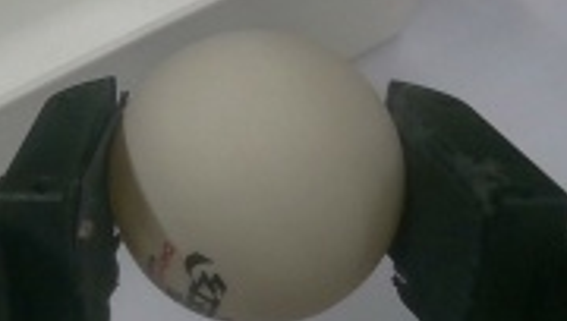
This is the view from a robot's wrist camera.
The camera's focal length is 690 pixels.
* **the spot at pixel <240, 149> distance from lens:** 8.4 cm
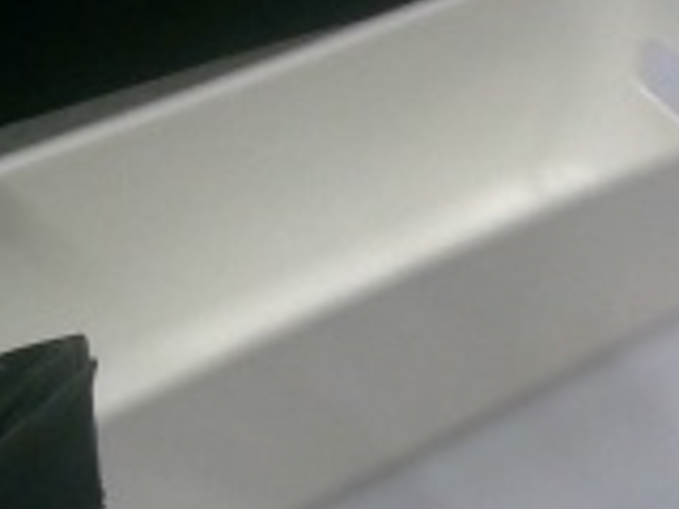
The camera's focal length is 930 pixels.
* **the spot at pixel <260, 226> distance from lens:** 31.8 cm
